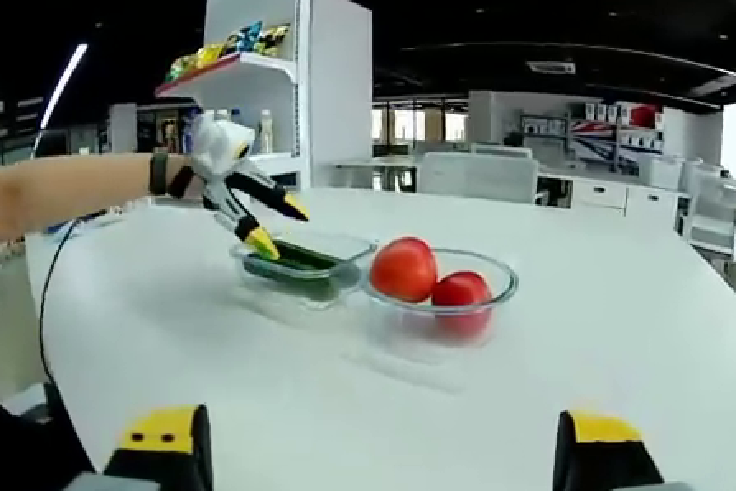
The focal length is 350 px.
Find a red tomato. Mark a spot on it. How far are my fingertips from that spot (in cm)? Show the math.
Where the fingertips would meet: pixel (411, 388), depth ≈ 12.8 cm
Red tomato: pixel (404, 266), depth ≈ 34.9 cm
Forward = object depth − fingertip depth = 34.9 − 12.8 = 22.1 cm
Right of the fingertips ≈ 1.0 cm
Down from the fingertips ≈ -3.6 cm
Distance = √(forward² + right² + down²) = √(22.1² + 1.0² + (-3.6)²) = 22.4 cm
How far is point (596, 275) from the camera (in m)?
0.500
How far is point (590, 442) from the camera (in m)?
0.073
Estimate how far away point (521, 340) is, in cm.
34.6
